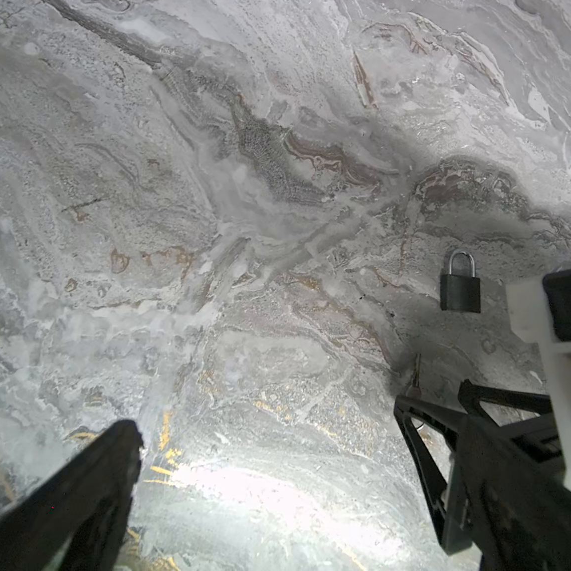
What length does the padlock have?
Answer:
It comes to about 2.0 inches.
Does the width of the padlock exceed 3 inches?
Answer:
no
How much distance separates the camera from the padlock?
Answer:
Roughly 10.8 inches from the viewpoint.
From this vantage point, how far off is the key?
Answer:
It's roughly 10.6 inches from the lens.
